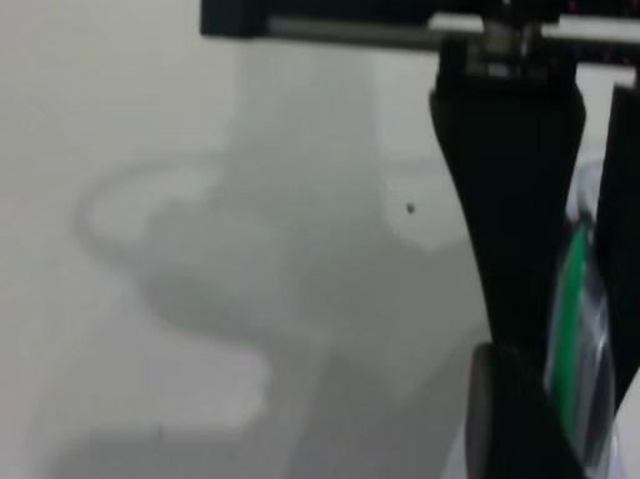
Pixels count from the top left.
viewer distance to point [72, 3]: 352 mm
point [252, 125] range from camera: 345 mm
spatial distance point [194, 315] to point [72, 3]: 157 mm
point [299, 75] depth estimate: 358 mm
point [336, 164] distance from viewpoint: 346 mm
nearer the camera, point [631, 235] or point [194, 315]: Point [631, 235]
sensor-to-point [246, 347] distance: 317 mm
